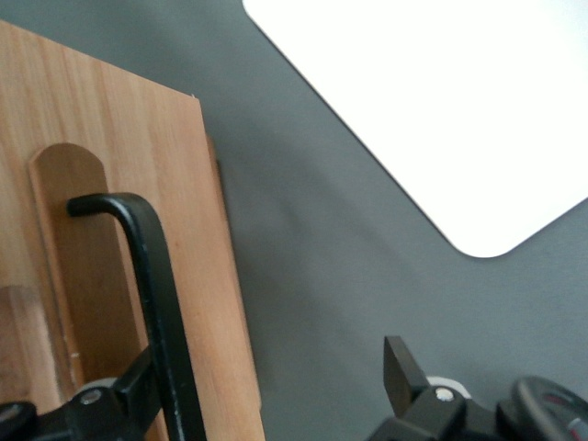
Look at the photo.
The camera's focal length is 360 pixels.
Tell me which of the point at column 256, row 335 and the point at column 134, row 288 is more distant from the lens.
point at column 256, row 335
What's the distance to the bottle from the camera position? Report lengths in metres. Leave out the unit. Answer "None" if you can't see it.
None
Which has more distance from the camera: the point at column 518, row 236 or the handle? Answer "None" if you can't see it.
point at column 518, row 236
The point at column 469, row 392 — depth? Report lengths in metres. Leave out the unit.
0.355
